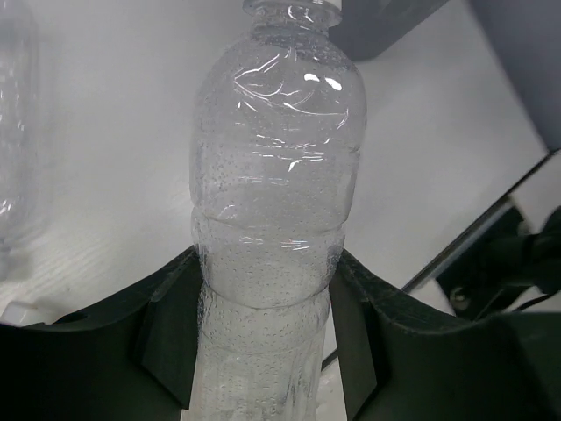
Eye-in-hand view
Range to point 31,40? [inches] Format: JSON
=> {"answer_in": 11.7}
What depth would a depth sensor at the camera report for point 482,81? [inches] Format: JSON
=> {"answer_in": 21.3}
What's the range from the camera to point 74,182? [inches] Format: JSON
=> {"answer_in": 11.5}
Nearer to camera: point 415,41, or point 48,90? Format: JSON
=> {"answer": "point 48,90"}
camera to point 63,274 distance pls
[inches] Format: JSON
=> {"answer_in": 10.9}
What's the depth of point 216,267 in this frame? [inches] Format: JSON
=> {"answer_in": 5.5}
